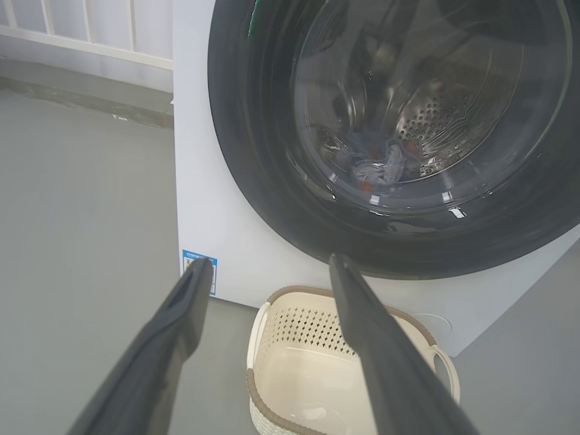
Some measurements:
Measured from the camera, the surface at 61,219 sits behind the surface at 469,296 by sixteen centimetres.
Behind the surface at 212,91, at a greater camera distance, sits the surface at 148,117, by seventy-four centimetres.
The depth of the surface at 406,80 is thirty-five centimetres.
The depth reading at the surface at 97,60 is one hundred twelve centimetres.
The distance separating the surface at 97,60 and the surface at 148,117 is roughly thirty-seven centimetres.
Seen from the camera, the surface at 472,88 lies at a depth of thirty-four centimetres.
